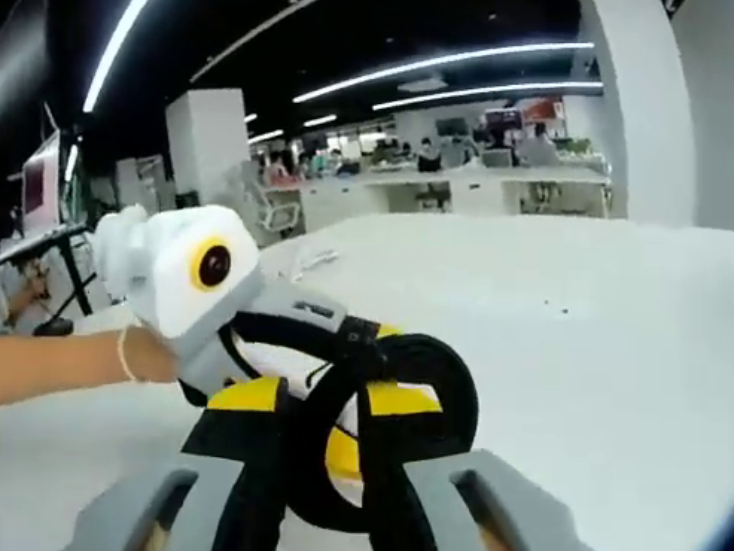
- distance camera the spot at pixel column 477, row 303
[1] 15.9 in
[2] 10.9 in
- [1] 15.9 in
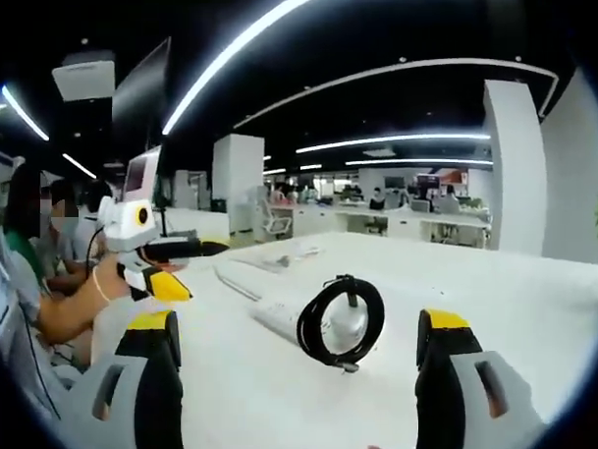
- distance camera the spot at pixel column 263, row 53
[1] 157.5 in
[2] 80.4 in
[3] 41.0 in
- [2] 80.4 in
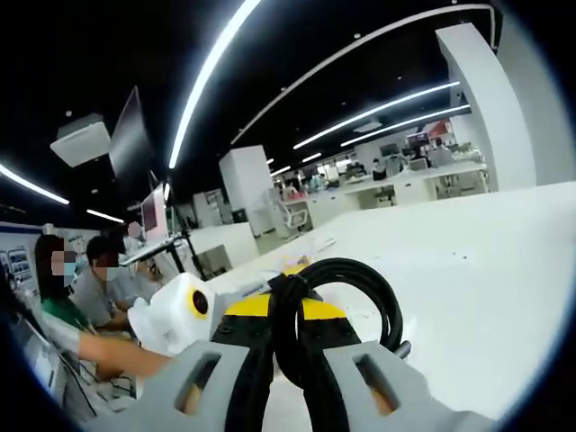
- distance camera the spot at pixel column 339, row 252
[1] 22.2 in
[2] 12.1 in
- [1] 22.2 in
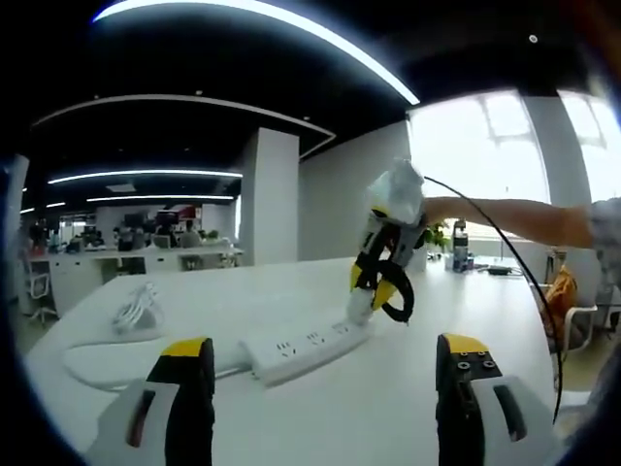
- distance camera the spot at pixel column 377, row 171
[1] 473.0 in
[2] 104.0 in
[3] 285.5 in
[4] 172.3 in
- [2] 104.0 in
